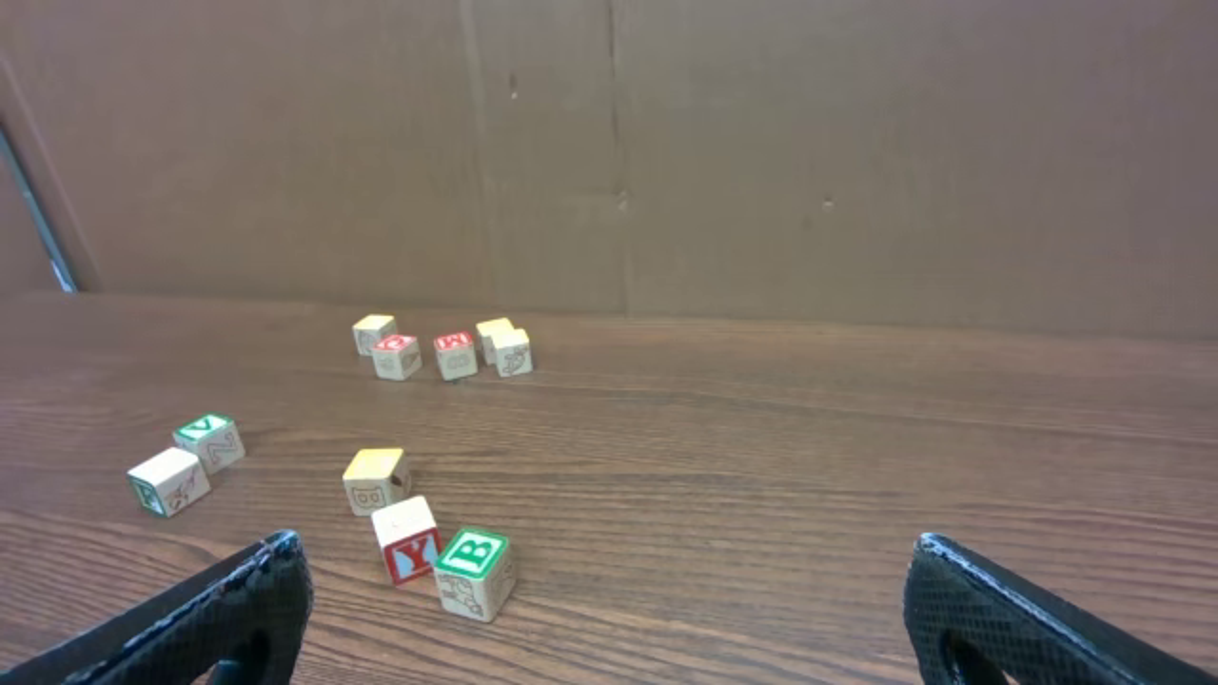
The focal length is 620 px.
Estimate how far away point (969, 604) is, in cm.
7.8
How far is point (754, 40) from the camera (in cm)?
51.3
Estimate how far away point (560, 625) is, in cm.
30.8
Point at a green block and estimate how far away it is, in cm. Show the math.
Pixel: (471, 554)
Endpoints: (465, 578), (481, 529)
Apparent span = sqrt((481 - 465)**2 + (578 - 529)**2) = 52 px
Real span ~ 2.8 cm
Distance from the camera = focal length * real span / apparent span = 620 * 2.8 / 52 = 33.4 cm
